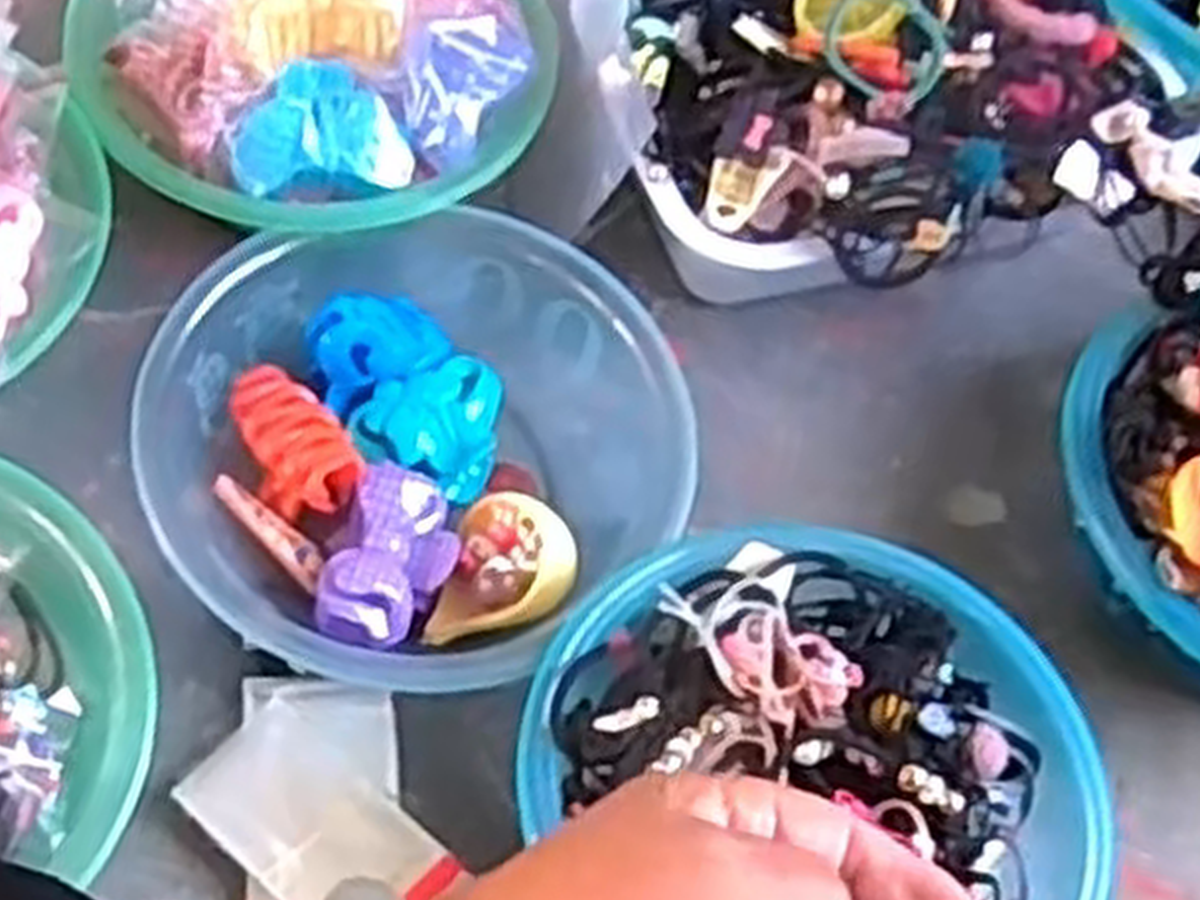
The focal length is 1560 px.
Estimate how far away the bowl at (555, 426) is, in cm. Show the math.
Edges: (127, 448), (701, 448)
Physical span ≈ 25.9 cm
Apparent span = 701 - 127 = 574 px
Depth = focal length * physical span / apparent span = 1560 * 25.9 / 574 = 70.4 cm
